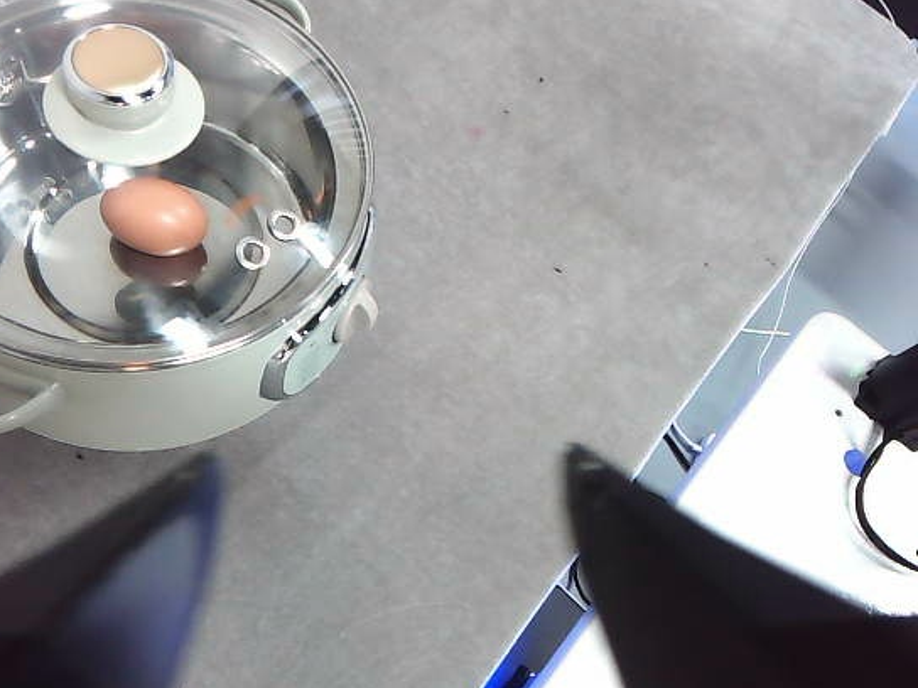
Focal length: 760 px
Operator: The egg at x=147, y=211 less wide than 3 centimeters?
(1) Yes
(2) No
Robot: 2
